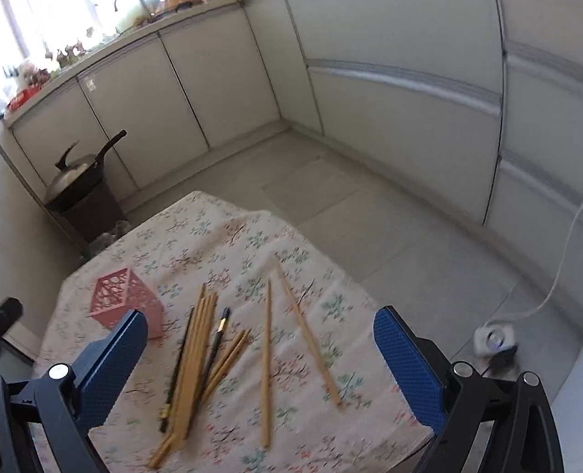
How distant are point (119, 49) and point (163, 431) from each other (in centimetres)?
128.1

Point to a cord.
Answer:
[569,240]

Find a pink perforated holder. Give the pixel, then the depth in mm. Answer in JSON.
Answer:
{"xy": [127, 298], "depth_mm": 321}

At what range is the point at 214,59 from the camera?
104.1 centimetres

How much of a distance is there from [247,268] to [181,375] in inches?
7.64

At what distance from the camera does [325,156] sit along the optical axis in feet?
3.79

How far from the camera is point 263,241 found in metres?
0.48

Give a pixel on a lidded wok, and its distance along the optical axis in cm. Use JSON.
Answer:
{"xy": [79, 173], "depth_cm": 78.3}

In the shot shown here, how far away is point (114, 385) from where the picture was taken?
2.71 inches

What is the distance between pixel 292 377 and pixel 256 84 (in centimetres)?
128.1

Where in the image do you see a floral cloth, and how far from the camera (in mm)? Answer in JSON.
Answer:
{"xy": [220, 233], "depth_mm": 512}

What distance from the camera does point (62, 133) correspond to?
857 millimetres

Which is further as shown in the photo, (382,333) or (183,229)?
(183,229)

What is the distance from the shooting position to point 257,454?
0.24 metres

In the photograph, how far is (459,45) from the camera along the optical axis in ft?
1.23

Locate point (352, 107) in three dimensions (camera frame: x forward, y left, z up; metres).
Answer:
(0.825, -0.203, 0.409)

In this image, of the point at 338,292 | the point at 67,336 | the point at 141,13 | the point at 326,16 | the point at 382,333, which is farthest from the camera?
the point at 141,13

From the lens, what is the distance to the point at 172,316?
405 mm

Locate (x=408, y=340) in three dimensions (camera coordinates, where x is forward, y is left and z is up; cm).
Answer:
(8.6, -4.1, -3.5)

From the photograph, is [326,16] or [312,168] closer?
[326,16]

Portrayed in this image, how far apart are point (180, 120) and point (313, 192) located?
27.55 inches
